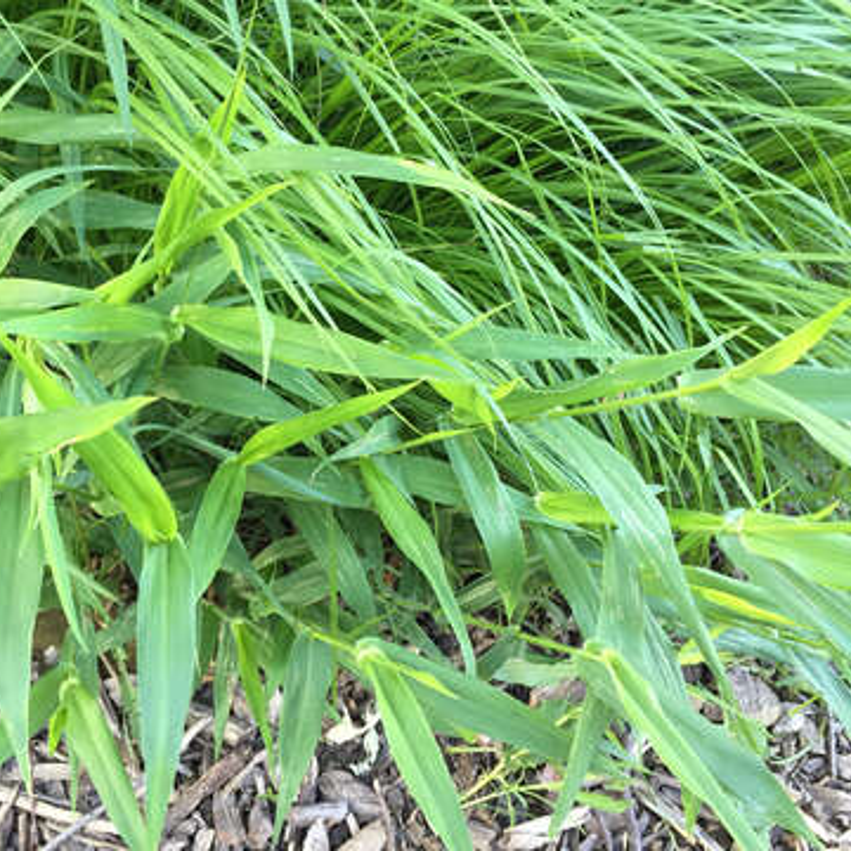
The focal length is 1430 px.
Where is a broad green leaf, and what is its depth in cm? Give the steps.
Pixel: (13, 608)
Opposite edges: (13, 483), (27, 783)
Size in the image = √((27 - 13)² + (783 - 483)²) = 300 px
Actual size ≈ 11.8 cm
Depth = focal length · actual size / size in the image = 1430 · 11.8 / 300 = 56.2 cm
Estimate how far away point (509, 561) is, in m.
0.649
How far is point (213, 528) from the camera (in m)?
0.620
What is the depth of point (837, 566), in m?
0.535
